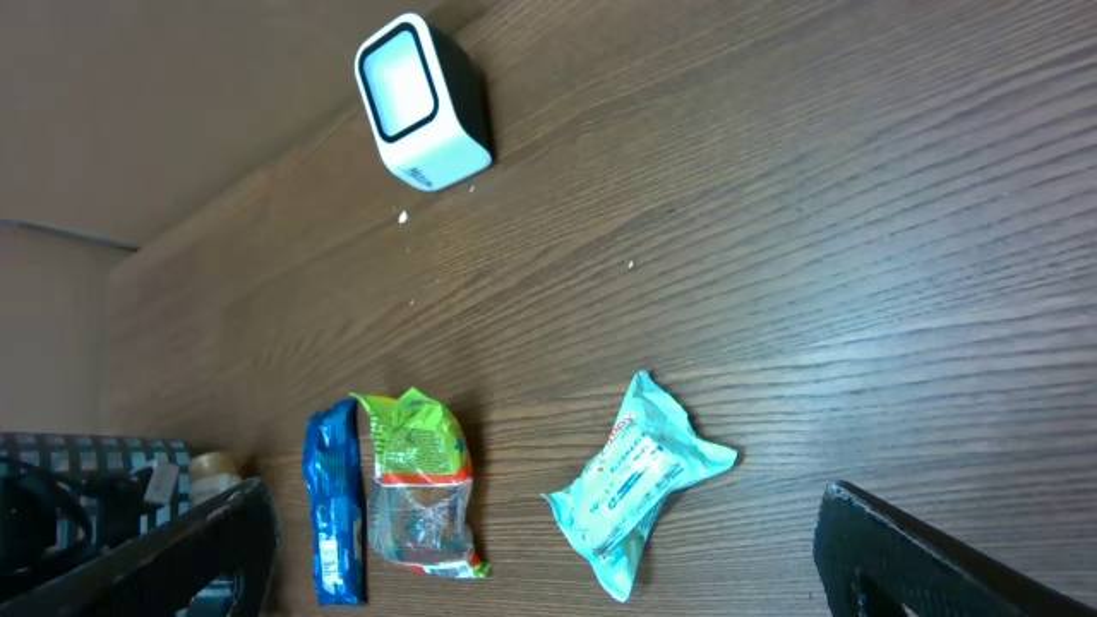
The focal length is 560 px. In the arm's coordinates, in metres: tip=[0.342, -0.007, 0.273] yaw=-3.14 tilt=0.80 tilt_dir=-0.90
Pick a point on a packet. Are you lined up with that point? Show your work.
Packet: at (657, 460)
Spot straight below the gripper: (798, 433)
Offset right in the picture ≈ -0.075 m
Offset up in the picture ≈ -0.017 m
Picture right, in the arm's axes = (cos(yaw), sin(yaw)) = (cos(-3.14), sin(-3.14)) = (-1.000, -0.002)
Picture up, in the arm's axes = (-sin(yaw), cos(yaw)) = (0.002, -1.000)
Move = offset right × picture right + offset up × picture up = -0.075 × (-1.000, -0.002) + (-0.017) × (0.002, -1.000) = (0.075, 0.017) m
Target = tip + move = (0.342, -0.007) + (0.075, 0.017) = (0.417, 0.010) m
Length of the move = √(0.075² + 0.017²) = 0.077 m
Lined up (within 0.02 m)? 0.077 ≥ 0.02, so no
